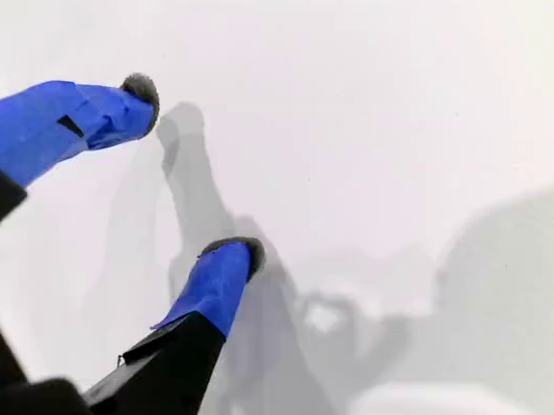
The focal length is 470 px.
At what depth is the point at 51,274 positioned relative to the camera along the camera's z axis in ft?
0.677

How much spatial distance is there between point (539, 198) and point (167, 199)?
11.6cm

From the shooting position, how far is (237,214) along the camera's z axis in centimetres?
15.5

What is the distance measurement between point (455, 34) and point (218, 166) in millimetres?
80

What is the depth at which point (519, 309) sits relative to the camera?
0.392 feet

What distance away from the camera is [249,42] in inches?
5.58

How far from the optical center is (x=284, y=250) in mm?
149

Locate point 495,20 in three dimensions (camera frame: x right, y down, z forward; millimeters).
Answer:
(51, -44, 110)

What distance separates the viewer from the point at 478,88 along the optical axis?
11.4cm

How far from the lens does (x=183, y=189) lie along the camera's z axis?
0.164 metres

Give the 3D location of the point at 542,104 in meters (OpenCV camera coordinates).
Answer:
(0.061, -0.024, 0.108)

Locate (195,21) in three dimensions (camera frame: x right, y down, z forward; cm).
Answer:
(-2.6, -5.9, 14.9)

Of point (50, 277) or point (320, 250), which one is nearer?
point (320, 250)

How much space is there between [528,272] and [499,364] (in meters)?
0.027

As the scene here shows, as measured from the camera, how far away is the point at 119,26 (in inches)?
6.49

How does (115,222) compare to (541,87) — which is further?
(115,222)

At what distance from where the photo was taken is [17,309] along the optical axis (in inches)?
8.76

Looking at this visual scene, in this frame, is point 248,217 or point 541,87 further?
point 248,217

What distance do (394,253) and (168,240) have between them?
0.082 metres

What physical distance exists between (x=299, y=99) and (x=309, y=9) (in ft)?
0.081

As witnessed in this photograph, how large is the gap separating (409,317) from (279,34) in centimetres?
9.0
